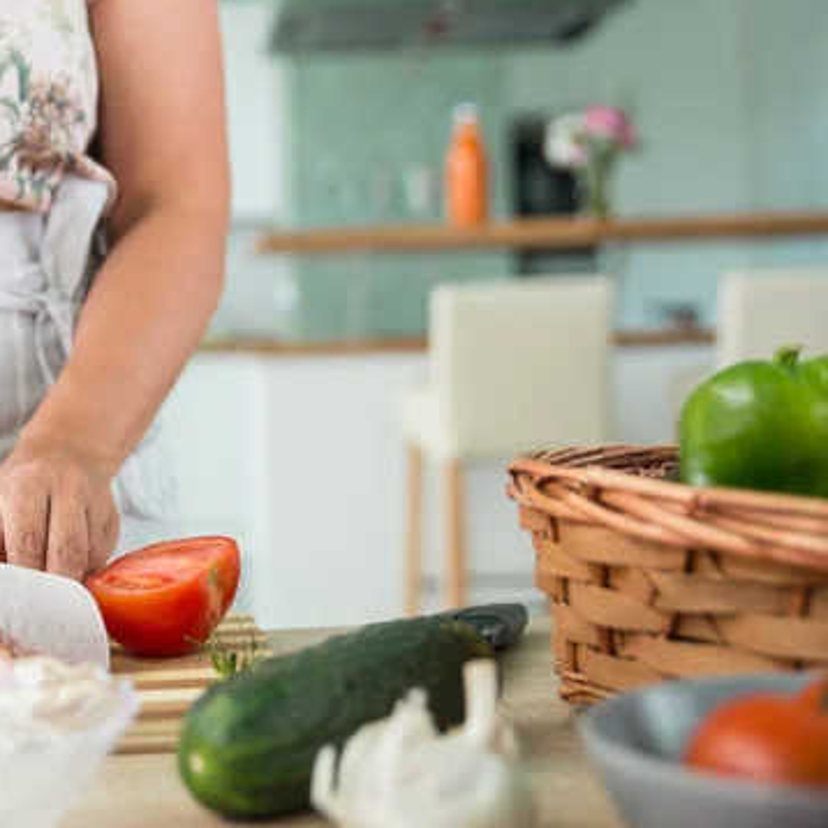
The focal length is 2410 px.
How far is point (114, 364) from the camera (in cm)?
183.2
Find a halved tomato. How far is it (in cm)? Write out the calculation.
Position in the image: (167, 593)
Edge pixels: (105, 621), (239, 565)
Size in pixels = √((239 - 105)² + (621 - 565)²) = 145 px
Actual size ≈ 9.5 cm
Depth = focal length × actual size / size in pixels = 2410 × 9.5 / 145 = 157.9 cm
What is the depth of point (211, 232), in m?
1.979
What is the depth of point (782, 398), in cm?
129.9
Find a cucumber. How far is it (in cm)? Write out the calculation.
Position in the image: (315, 711)
Edge pixels: (183, 780), (475, 630)
Size in pixels = √((475 - 183)² + (780 - 630)²) = 328 px
Actual size ≈ 16.8 cm
Depth = focal length × actual size / size in pixels = 2410 × 16.8 / 328 = 123.4 cm
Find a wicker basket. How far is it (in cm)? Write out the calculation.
Position in the image: (669, 572)
Edge pixels: (521, 523), (826, 618)
Size in pixels = √((826 - 521)² + (618 - 523)²) = 319 px
Actual size ≈ 17.5 cm
Depth = focal length × actual size / size in pixels = 2410 × 17.5 / 319 = 132.2 cm
